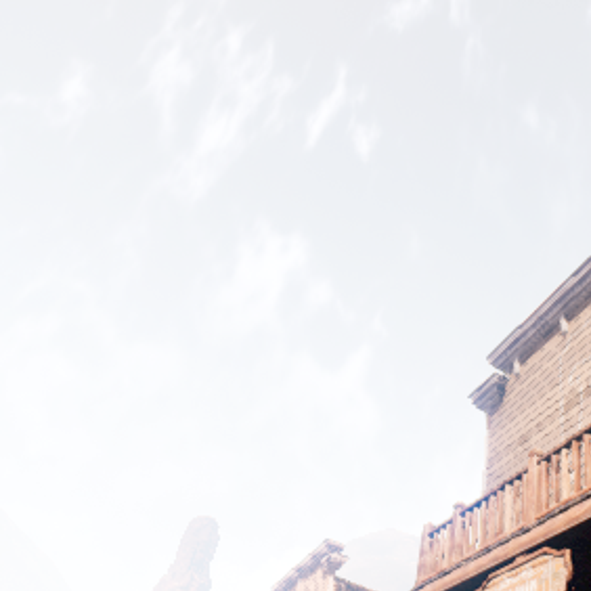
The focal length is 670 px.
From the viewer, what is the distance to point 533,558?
715cm

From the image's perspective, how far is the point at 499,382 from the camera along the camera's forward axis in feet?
56.0

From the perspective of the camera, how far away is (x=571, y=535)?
6.85 meters

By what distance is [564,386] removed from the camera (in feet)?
47.3

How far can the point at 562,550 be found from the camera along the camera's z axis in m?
6.72

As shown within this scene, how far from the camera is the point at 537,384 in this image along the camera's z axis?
15.6m

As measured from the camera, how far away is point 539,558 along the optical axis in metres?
7.06

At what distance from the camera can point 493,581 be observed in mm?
7735
